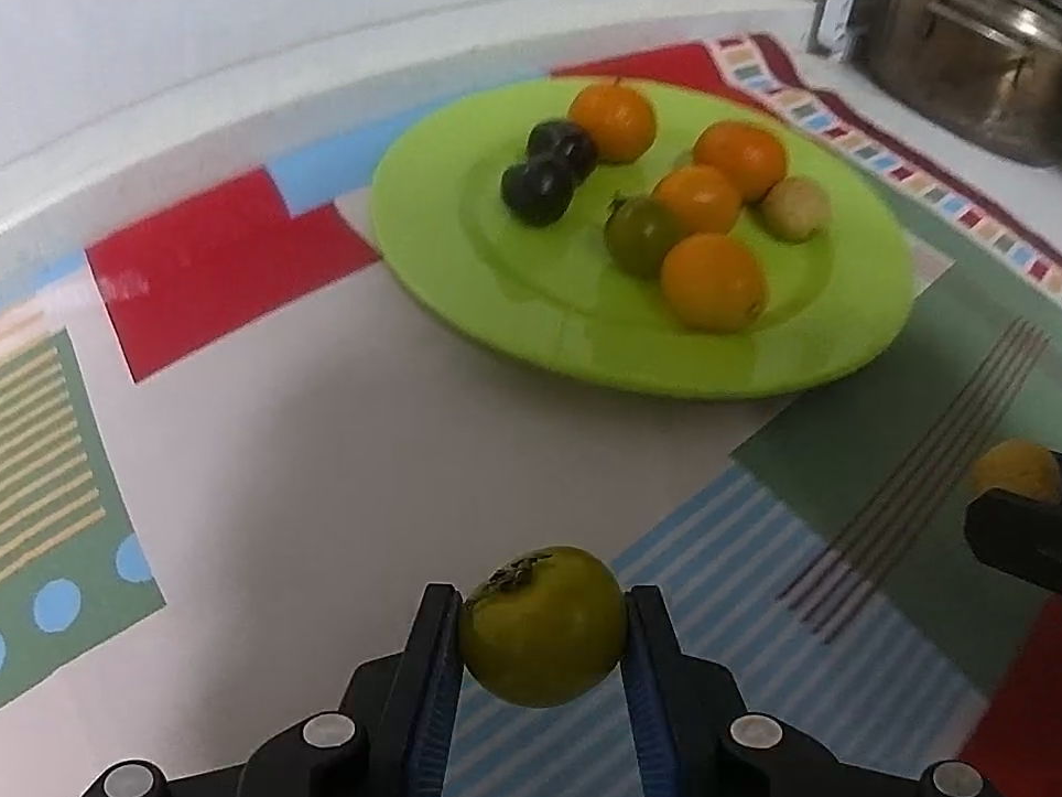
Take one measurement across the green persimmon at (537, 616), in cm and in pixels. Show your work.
True size ≈ 2.5 cm
Endpoints: (510, 561), (578, 698)
Size in the image = √((578 - 510)² + (698 - 561)²) = 153 px
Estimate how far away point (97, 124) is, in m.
0.207
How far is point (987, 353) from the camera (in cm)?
23.7
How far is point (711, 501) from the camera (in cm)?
18.5
